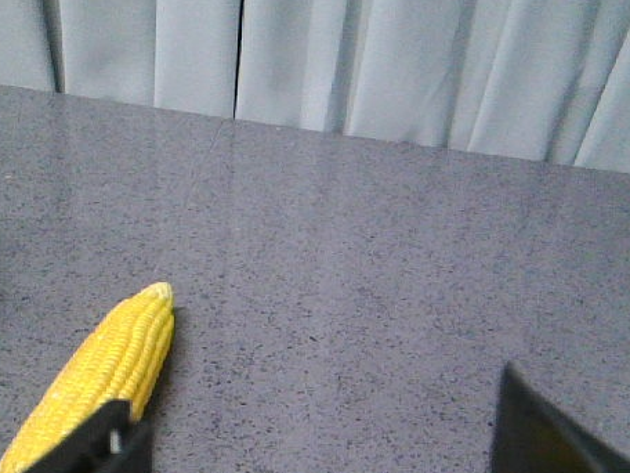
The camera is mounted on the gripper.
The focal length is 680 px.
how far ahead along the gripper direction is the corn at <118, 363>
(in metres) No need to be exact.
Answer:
0.22 metres.
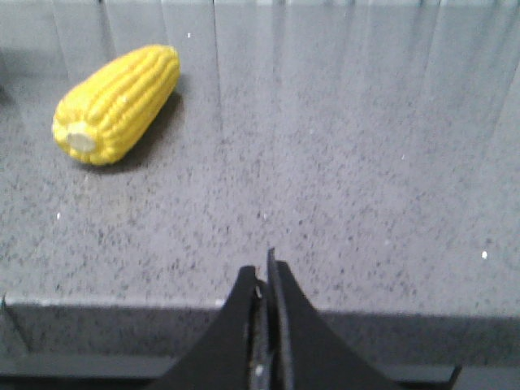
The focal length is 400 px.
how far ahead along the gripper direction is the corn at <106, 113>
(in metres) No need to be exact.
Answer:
0.15 metres.
